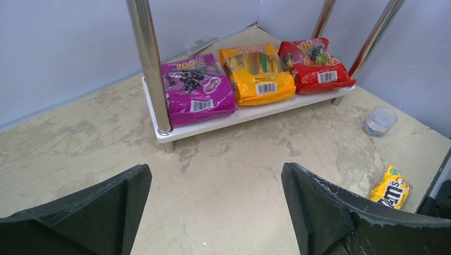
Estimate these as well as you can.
**Question:** How much reach is still needed along the approach axis to get level with the yellow packet near (390, 191)? Roughly is fine.
**Answer:** 127 millimeters

**Question:** left or right for the yellow packet near (390, 191)
**Answer:** Right

